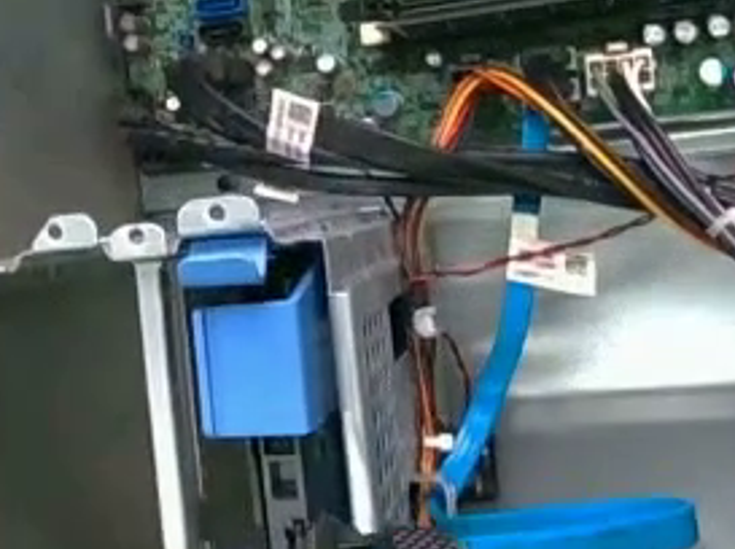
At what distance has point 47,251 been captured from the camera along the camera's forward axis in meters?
0.220

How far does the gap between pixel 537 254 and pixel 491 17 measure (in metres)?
0.073

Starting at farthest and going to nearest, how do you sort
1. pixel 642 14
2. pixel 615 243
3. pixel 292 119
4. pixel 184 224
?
pixel 615 243 → pixel 642 14 → pixel 292 119 → pixel 184 224

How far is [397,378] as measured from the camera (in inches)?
10.51

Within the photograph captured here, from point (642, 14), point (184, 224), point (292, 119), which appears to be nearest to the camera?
point (184, 224)

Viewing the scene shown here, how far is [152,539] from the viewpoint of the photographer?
0.354 metres

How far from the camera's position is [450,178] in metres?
0.282

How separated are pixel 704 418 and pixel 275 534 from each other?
7.11 inches

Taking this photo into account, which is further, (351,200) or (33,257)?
(351,200)

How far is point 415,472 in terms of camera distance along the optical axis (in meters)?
0.279

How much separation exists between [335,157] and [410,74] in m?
0.069

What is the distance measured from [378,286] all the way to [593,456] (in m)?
0.138

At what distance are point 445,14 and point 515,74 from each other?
0.129 ft

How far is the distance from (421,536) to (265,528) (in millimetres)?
64

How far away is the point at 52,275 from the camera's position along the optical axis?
11.88 inches

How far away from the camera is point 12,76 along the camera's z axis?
26.4cm

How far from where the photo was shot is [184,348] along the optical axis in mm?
224

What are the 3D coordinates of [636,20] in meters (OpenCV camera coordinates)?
(0.080, -0.076, 0.321)

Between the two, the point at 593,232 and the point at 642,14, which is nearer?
the point at 593,232

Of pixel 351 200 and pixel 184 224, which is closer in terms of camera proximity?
pixel 184 224

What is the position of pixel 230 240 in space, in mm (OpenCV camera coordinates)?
(-28, -7, 213)

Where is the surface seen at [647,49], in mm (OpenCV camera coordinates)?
(78, -64, 305)

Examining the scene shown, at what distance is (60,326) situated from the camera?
0.306 metres
